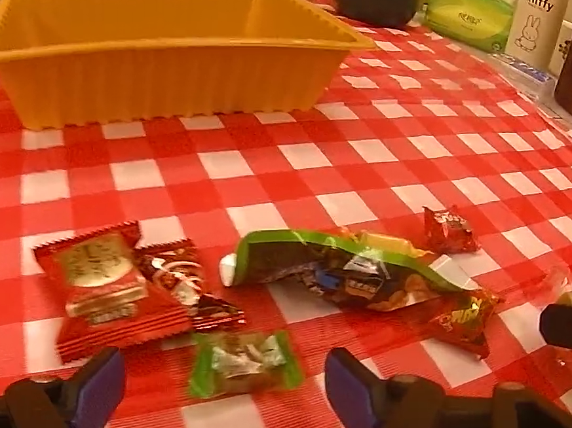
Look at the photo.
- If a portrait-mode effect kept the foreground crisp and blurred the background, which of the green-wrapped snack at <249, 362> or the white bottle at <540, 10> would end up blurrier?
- The white bottle
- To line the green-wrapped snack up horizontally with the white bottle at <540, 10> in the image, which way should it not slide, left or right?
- Left
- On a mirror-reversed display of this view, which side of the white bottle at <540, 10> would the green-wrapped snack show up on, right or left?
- Right
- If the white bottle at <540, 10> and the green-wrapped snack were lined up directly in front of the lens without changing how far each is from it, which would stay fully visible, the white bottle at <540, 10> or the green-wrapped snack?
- The green-wrapped snack
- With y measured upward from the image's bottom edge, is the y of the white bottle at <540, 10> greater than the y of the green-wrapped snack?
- Yes
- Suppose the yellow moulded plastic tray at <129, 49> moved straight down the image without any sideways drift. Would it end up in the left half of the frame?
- Yes
